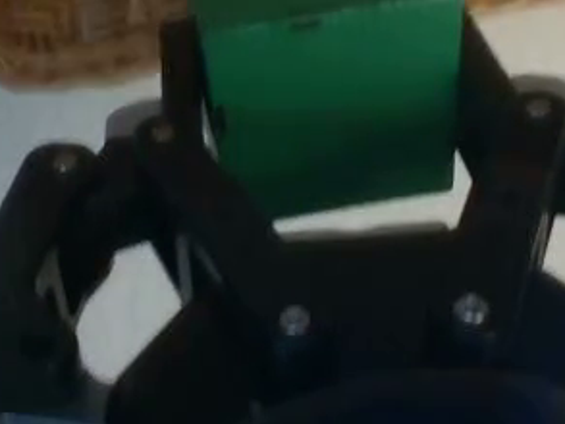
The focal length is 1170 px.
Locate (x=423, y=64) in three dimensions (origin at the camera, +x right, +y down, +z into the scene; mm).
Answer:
(23, -24, 197)

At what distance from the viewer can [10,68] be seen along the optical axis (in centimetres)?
32.2

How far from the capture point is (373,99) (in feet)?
0.66

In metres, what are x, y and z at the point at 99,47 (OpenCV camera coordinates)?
(-0.052, -0.047, 0.331)

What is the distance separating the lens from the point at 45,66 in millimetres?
326

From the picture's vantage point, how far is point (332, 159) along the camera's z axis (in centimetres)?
20.9

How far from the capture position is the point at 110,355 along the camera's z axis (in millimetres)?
483

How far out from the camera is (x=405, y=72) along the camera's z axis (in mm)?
198

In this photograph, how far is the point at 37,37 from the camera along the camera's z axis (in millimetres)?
329

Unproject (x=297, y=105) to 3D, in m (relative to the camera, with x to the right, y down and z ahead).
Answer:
(0.003, -0.018, 0.200)

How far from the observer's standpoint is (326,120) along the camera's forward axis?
0.20 meters

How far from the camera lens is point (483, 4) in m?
0.34

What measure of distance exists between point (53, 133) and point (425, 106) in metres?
0.24
